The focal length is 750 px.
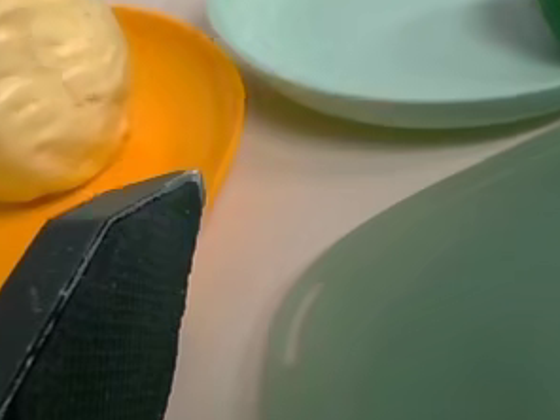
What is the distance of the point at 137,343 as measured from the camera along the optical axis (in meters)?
0.082

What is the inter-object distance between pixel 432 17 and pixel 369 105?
0.082 metres

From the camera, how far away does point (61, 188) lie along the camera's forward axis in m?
0.239

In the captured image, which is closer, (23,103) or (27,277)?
(27,277)

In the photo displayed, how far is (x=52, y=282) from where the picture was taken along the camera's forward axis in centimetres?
7.1

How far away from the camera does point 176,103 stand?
0.874ft

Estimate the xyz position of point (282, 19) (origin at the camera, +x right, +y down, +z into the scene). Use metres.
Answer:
(0.001, -0.078, 0.304)

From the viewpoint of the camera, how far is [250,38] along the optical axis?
287 millimetres

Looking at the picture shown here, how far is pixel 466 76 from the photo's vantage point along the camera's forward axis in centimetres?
25.6

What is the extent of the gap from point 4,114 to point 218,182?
0.061m

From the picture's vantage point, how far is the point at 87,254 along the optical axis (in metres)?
0.073

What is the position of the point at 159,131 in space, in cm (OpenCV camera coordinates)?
(-3.9, -2.7, 25.8)

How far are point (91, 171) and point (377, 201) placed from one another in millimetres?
89

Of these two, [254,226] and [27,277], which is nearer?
[27,277]

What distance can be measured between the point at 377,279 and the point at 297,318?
0.023 meters

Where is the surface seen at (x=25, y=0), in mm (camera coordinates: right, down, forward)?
(-70, -58, 214)

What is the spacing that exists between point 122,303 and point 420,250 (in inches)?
5.24

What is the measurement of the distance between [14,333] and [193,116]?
196mm

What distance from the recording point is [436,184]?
21.9cm

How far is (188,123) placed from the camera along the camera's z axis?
10.08 inches
